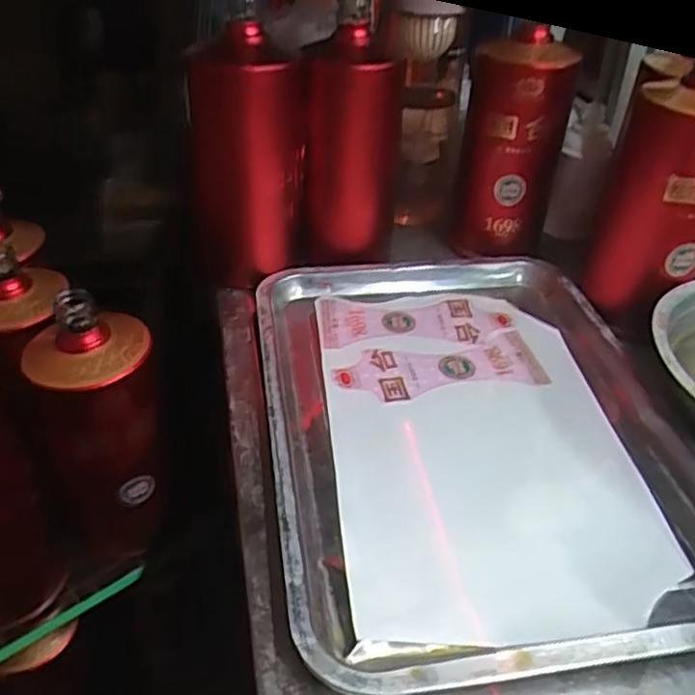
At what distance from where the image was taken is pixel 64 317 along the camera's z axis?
0.424m

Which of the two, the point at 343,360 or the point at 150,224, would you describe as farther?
the point at 150,224

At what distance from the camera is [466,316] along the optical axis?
0.531 meters

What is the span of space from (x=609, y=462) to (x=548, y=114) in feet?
0.924

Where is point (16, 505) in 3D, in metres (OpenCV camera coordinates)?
(-0.228, 0.109, 0.458)

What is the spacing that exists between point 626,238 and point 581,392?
13.1cm

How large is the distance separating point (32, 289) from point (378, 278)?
26.6 centimetres

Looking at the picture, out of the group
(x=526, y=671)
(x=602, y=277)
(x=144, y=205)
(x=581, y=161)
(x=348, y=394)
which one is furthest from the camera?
(x=144, y=205)

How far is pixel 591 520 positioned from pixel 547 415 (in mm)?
85

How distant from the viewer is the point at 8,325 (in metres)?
0.459

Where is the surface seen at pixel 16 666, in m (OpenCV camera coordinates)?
(-0.246, 0.237, 0.495)

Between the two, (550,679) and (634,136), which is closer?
(550,679)

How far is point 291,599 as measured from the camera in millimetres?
314

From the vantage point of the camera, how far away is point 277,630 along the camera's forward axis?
31.1 centimetres

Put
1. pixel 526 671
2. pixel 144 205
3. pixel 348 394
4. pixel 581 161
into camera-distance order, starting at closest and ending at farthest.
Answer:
pixel 526 671 < pixel 348 394 < pixel 581 161 < pixel 144 205

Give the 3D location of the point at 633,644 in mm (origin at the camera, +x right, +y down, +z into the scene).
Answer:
(128, 133, 298)

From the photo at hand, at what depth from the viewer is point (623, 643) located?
29.8 cm

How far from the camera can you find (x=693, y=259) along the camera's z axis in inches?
18.72

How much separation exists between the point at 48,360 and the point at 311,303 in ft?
0.677

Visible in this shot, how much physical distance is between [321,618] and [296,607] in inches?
0.51

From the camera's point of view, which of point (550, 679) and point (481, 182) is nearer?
point (550, 679)

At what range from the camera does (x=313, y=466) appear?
0.403 metres

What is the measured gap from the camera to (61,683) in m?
0.586
